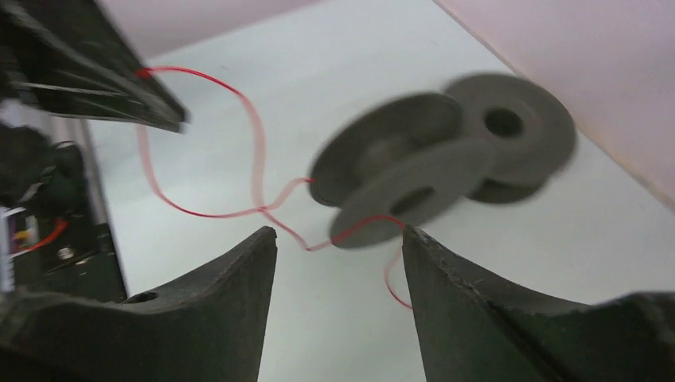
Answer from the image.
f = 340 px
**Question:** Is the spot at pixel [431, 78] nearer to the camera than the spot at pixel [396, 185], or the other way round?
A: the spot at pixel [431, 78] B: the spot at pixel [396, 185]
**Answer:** B: the spot at pixel [396, 185]

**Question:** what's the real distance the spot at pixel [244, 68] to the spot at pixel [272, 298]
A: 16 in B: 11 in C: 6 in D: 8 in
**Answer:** A: 16 in

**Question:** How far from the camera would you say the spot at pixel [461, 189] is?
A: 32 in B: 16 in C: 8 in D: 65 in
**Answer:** B: 16 in

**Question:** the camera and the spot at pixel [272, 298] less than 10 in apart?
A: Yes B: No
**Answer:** B: No

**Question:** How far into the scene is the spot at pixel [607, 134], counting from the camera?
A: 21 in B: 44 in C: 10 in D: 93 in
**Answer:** A: 21 in

